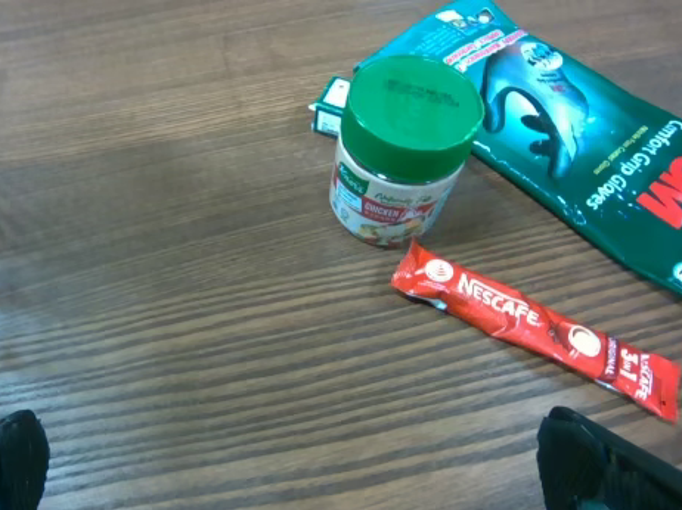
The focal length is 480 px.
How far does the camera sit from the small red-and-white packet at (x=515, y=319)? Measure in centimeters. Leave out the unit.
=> 25.4
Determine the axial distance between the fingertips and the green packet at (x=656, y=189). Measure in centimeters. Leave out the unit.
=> 21.5
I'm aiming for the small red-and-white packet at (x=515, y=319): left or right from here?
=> right
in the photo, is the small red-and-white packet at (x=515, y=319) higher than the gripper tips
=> yes
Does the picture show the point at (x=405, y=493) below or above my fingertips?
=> below
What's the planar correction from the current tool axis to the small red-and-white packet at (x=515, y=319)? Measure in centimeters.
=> right: 11.7, down: 6.5
